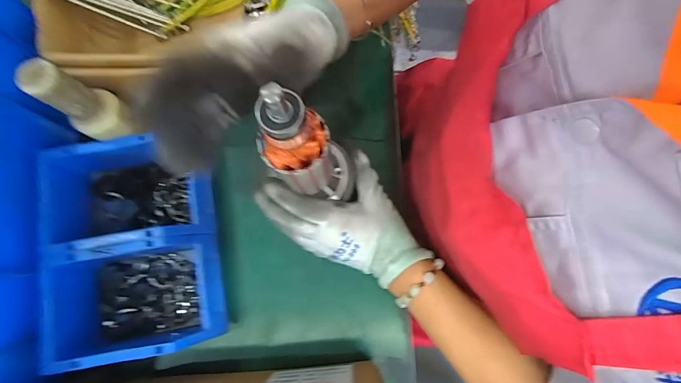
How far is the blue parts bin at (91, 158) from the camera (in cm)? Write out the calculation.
Edge pixels: (38, 195), (212, 182)
True span ≈ 18.8 cm
Span in pixels = √((212 - 38)² + (195 - 182)²) = 174 px
Focal length ≈ 350 px
Distance = focal length · true span / span in pixels = 350 · 18.8 / 174 = 37.8 cm
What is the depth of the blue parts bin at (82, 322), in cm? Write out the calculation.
Edge pixels: (40, 323), (224, 287)
True span ≈ 19.2 cm
Span in pixels = √((224 - 40)² + (323 - 287)²) = 187 px
Distance = focal length · true span / span in pixels = 350 · 19.2 / 187 = 35.9 cm
